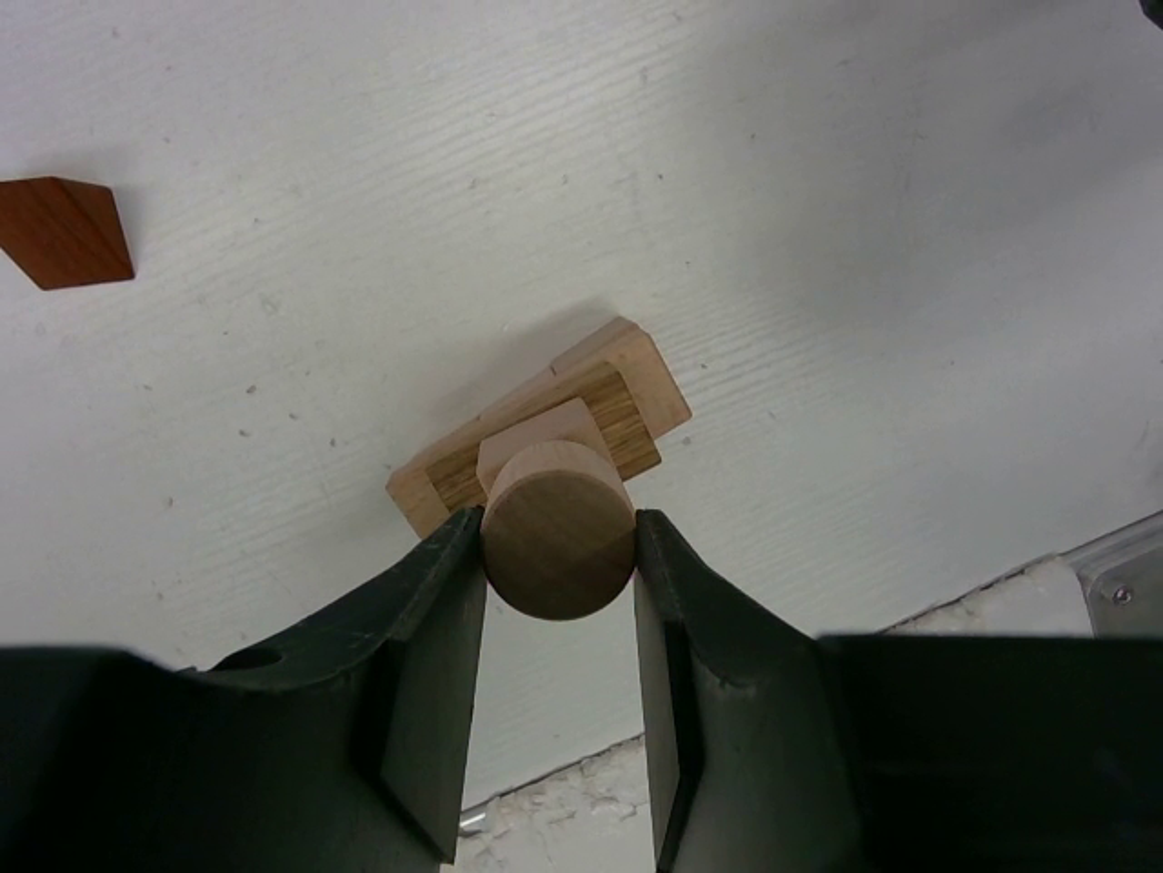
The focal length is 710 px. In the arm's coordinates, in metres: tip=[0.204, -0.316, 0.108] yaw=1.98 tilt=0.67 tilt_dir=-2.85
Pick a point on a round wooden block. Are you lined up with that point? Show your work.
Round wooden block: pixel (558, 513)
Going straight down, the gripper lands at: (554, 559)
Offset right in the picture ≈ 0.000 m
Offset up in the picture ≈ 0.015 m
Picture right, in the arm's axes = (cos(yaw), sin(yaw)) = (cos(1.98), sin(1.98)) = (-0.398, 0.917)
Picture up, in the arm's axes = (-sin(yaw), cos(yaw)) = (-0.917, -0.398)
Move = offset right · picture right + offset up · picture up = 0.000 · (-0.398, 0.917) + 0.015 · (-0.917, -0.398) = (-0.014, -0.006) m
Target = tip + move = (0.204, -0.316) + (-0.014, -0.006) = (0.190, -0.322) m
Distance to move = √((-0.014)² + (-0.006)²) = 0.015 m
Lined up (within 0.02 m)? 0.015 < 0.02, so yes
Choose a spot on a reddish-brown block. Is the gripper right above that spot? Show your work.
Reddish-brown block: pixel (62, 235)
Going straight down, the gripper lands at: (554, 559)
Offset right in the picture ≈ -0.141 m
Offset up in the picture ≈ 0.072 m
Picture right, in the arm's axes = (cos(yaw), sin(yaw)) = (cos(1.98), sin(1.98)) = (-0.398, 0.917)
Picture up, in the arm's axes = (-sin(yaw), cos(yaw)) = (-0.917, -0.398)
Move = offset right · picture right + offset up · picture up = -0.141 · (-0.398, 0.917) + 0.072 · (-0.917, -0.398) = (-0.010, -0.158) m
Target = tip + move = (0.204, -0.316) + (-0.010, -0.158) = (0.194, -0.474) m
Distance to move = √((-0.010)² + (-0.158)²) = 0.158 m
Lined up (within 0.02 m)? 0.158 ≥ 0.02, so no
